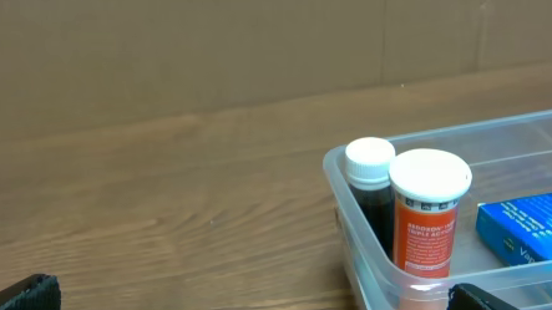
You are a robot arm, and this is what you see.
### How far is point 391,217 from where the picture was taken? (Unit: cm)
25.2 centimeters

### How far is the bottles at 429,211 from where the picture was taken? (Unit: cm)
17.3 centimeters

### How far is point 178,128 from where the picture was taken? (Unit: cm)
57.0 centimeters

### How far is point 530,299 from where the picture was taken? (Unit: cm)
19.6 centimeters

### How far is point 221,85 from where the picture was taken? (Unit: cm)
59.5 centimeters

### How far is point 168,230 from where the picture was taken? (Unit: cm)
37.7 centimeters

